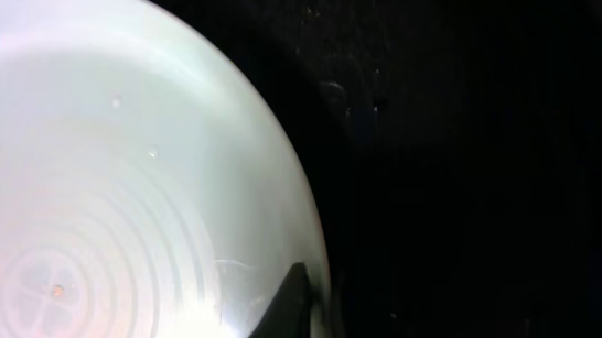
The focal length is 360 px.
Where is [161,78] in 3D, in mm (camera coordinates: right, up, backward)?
(-42, 27, -108)

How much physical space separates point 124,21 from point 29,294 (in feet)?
0.296

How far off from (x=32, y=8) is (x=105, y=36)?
0.024 m

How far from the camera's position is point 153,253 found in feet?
0.358

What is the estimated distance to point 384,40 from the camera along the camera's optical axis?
0.100 metres

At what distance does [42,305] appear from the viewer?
0.378 ft

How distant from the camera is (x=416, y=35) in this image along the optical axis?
99 mm

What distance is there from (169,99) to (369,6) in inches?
2.56

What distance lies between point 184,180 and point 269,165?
26 mm

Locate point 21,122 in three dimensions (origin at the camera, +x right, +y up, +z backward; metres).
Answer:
(-0.088, 0.015, -0.115)

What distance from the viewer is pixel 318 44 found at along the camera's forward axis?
103 millimetres

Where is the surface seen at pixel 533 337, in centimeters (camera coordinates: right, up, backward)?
(6.2, -4.5, -9.2)

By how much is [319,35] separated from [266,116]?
2.8 centimetres

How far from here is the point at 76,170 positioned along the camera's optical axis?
11.3 cm

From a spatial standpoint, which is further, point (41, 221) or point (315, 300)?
point (41, 221)

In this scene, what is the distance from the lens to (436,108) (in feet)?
0.320

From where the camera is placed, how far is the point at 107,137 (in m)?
0.111

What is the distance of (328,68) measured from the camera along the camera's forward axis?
4.05 inches
